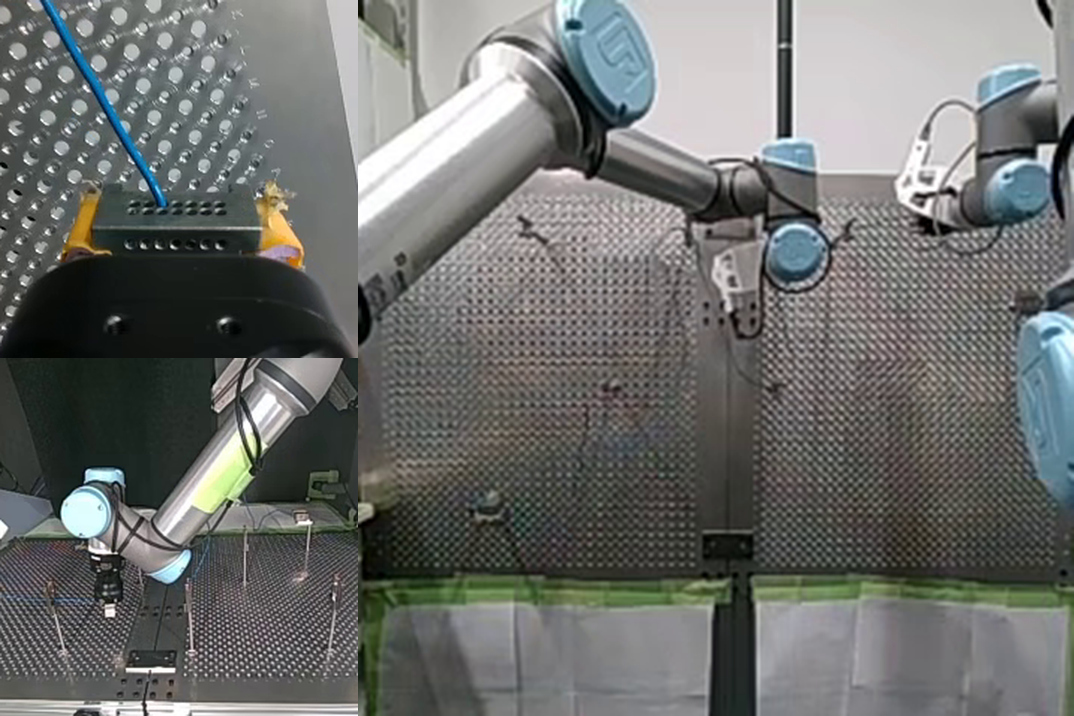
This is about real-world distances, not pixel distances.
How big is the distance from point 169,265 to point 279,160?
0.22 meters

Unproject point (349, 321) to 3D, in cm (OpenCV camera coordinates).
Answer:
(12.9, 10.8, 34.0)

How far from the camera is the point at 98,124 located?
0.27m

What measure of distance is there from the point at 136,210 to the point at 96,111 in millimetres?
159

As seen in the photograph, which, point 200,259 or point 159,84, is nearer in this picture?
point 200,259

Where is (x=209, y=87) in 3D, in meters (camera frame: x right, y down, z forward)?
(0.018, -0.055, 0.268)

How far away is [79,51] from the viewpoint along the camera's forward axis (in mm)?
254

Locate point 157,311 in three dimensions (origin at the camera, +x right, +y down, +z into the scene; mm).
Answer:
(-4, 22, 74)

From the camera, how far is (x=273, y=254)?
0.381 feet

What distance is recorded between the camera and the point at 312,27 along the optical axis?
25.9cm

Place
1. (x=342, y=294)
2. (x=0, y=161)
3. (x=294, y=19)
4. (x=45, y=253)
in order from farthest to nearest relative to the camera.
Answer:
(x=342, y=294) > (x=45, y=253) > (x=0, y=161) > (x=294, y=19)

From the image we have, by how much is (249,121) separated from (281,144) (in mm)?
26

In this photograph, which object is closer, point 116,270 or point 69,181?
point 116,270

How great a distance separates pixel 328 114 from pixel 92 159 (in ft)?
0.49

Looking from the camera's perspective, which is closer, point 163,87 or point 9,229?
point 163,87

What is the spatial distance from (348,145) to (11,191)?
0.22m

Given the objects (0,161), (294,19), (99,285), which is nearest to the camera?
(99,285)

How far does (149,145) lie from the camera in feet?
0.91

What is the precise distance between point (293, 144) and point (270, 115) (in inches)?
0.96

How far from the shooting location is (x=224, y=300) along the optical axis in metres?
0.08

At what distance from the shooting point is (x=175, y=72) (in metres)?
0.26

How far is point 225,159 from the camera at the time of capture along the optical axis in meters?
0.28

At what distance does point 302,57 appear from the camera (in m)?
0.27
